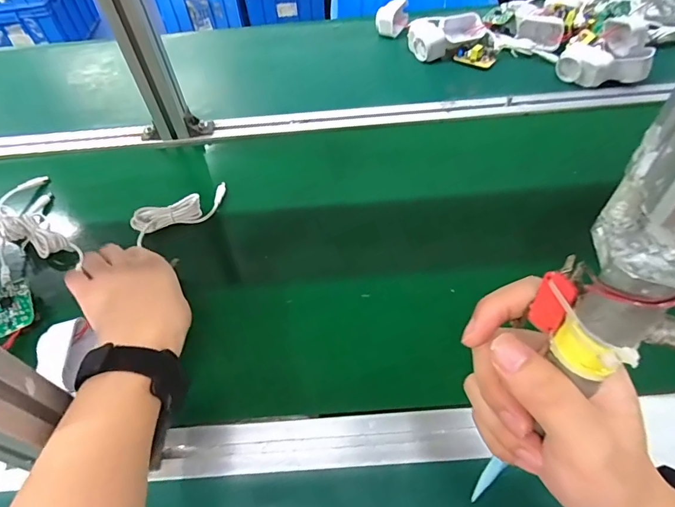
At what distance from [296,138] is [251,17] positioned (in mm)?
2114

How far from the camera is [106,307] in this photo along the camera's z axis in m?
0.34

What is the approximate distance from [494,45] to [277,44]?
1.278ft

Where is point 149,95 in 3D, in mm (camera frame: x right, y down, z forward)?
(-250, -210, 576)

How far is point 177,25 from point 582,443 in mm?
2773

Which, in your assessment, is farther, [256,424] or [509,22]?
[509,22]

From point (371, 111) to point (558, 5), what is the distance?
0.39 meters

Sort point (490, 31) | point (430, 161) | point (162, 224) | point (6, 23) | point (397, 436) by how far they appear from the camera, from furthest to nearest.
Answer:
point (6, 23), point (490, 31), point (430, 161), point (162, 224), point (397, 436)

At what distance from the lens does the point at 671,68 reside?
2.771 feet

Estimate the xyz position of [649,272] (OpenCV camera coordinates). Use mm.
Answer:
(103, 6, 146)

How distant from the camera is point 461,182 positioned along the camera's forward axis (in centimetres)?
65.1

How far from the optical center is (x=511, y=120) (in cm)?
62.4

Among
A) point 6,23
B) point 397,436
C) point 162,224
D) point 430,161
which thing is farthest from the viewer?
point 6,23

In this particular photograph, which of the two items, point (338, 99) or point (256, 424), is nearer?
point (256, 424)

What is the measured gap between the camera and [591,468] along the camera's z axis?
7.27 inches

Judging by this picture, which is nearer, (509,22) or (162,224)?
(162,224)

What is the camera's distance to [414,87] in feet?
2.50

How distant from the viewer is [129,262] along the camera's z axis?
0.39 meters

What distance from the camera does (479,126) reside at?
625 millimetres

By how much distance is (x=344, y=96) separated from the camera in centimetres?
80.8

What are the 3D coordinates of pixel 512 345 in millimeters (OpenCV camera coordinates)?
(78, 41, 198)

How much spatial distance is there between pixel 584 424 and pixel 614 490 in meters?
0.03

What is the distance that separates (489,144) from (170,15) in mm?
2332
